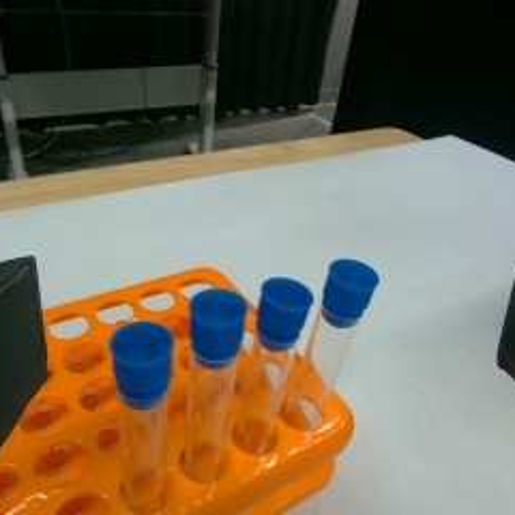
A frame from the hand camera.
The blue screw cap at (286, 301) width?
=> Side to side, the width of the blue screw cap at (286, 301) is about 0.5 inches.
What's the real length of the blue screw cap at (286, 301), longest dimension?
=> The estimated length of the blue screw cap at (286, 301) is 0.9 inches.
